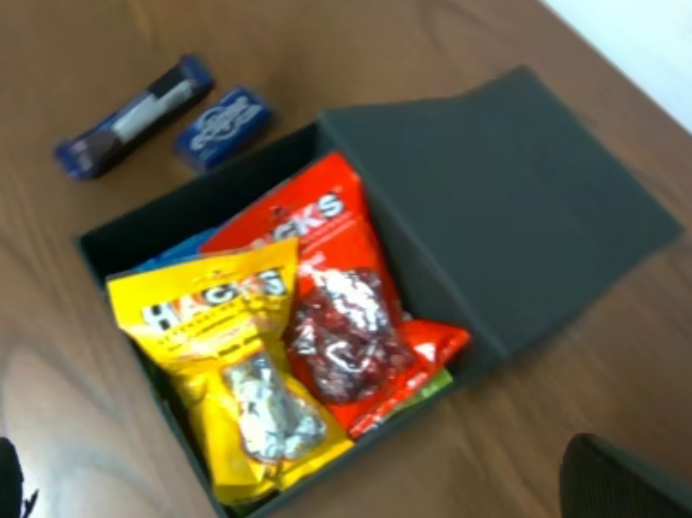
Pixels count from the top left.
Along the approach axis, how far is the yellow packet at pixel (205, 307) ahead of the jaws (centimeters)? Looks like 20.9 centimeters.
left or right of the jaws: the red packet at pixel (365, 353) Pretty sure it's right.
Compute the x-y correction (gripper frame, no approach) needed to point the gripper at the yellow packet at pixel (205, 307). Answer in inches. It's 1.8 inches to the left and 3.0 inches down in the gripper's frame.
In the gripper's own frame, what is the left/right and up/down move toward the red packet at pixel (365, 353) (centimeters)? The sideways and vertical offset from the gripper's axis to the red packet at pixel (365, 353) is 5.0 centimeters to the right and 11.5 centimeters down.
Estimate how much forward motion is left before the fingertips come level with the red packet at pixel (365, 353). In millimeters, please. 222 millimeters along the approach axis.
